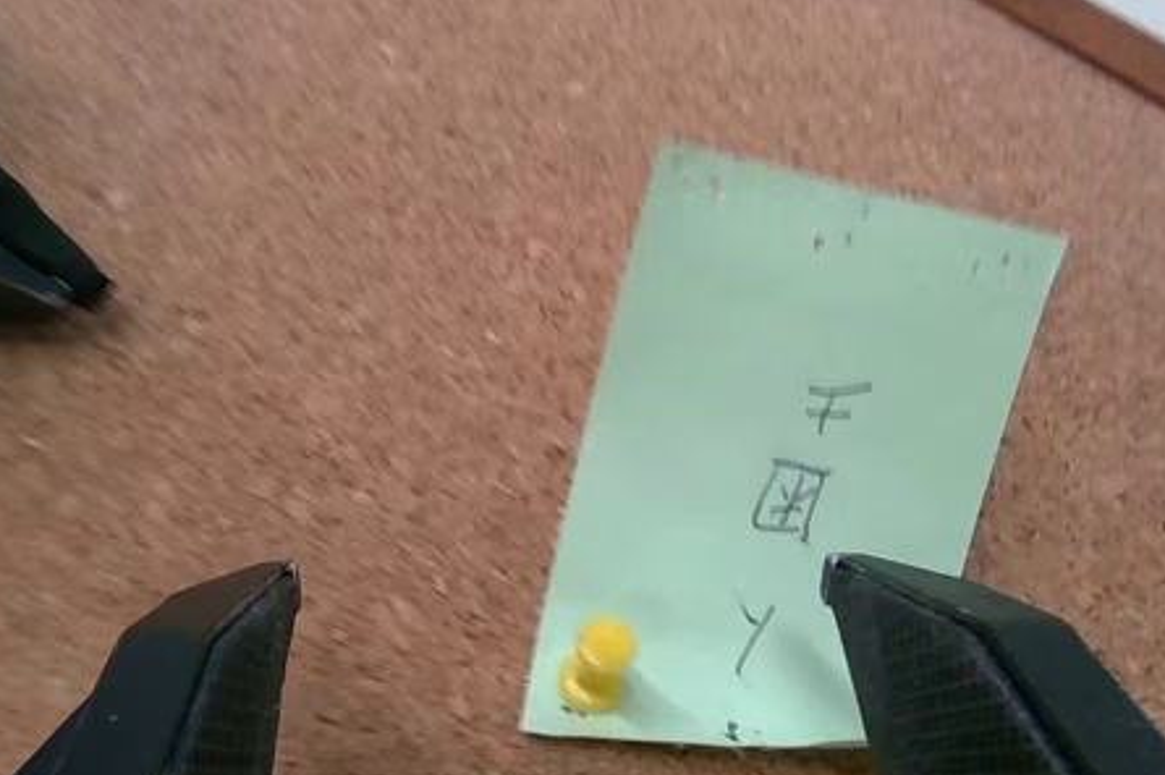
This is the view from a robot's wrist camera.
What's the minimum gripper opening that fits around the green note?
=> roughly 5.1 cm
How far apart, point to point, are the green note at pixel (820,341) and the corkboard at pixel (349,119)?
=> roughly 9.6 cm
